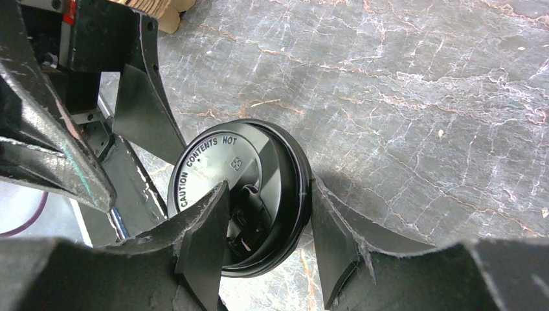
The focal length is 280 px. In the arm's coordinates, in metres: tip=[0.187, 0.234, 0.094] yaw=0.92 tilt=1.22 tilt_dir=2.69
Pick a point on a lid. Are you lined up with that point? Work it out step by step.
Lid: at (241, 169)
Spot straight below the gripper: (270, 187)
Offset right in the image ~ -0.013 m
Offset up in the image ~ 0.011 m
Image right, in the arm's axes = (cos(yaw), sin(yaw)) = (cos(0.92), sin(0.92)) = (0.606, 0.796)
Image up, in the arm's axes = (-sin(yaw), cos(yaw)) = (-0.796, 0.606)
Move = offset right * image right + offset up * image up = -0.013 * (0.606, 0.796) + 0.011 * (-0.796, 0.606) = (-0.017, -0.004) m
Goal = tip + move = (0.187, 0.234) + (-0.017, -0.004) = (0.170, 0.230) m
Distance to move = sqrt((-0.017)**2 + (-0.004)**2) = 0.017 m
Lined up (within 0.02 m)? 0.017 < 0.02, so yes
